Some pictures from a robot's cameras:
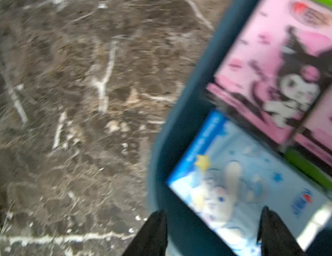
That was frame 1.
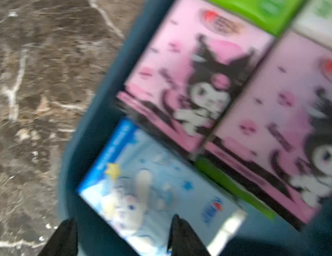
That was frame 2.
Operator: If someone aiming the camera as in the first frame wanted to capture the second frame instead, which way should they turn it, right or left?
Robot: right
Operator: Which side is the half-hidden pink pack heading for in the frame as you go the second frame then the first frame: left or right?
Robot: right
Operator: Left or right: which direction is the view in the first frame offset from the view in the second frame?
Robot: left
